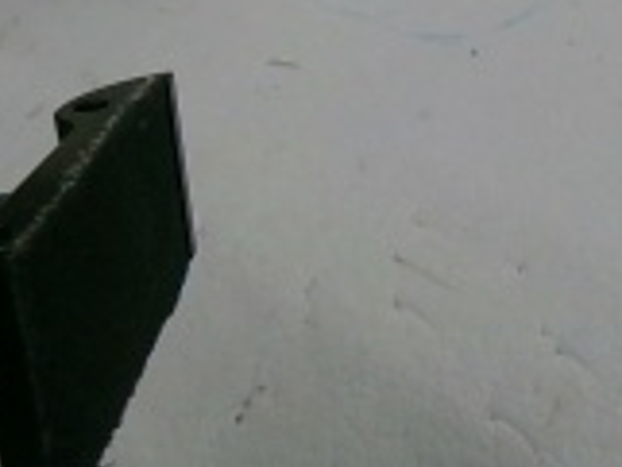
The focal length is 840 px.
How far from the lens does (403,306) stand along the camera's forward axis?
17.1cm

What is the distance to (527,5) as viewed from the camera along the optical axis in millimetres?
222

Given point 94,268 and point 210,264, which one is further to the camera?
point 210,264

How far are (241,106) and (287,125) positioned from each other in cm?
1.3

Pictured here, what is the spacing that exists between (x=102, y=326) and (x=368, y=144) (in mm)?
116

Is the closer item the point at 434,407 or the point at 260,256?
the point at 434,407

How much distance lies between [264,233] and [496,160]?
0.182 feet

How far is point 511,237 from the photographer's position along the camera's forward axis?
0.584 feet

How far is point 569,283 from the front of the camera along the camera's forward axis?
17.0 cm

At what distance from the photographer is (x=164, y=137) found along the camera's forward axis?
109mm

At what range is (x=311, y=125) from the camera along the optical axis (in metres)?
0.201

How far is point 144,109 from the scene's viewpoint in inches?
4.04

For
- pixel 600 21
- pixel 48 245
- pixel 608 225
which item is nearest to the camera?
pixel 48 245

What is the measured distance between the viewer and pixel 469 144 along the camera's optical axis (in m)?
0.194

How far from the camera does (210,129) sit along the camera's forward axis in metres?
0.203

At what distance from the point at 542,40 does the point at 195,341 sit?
0.387 ft

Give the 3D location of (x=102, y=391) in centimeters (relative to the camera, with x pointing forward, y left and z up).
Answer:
(9.0, 2.1, -1.6)

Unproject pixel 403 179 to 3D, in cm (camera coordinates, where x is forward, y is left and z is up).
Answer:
(19.0, -2.1, 1.2)

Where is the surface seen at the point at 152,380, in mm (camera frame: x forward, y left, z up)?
(166, 29, -27)

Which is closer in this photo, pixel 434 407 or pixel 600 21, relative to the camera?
pixel 434 407

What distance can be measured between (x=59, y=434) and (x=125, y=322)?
16mm

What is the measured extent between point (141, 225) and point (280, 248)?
0.081m

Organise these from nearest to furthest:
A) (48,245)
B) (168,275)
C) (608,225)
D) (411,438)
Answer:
1. (48,245)
2. (168,275)
3. (411,438)
4. (608,225)
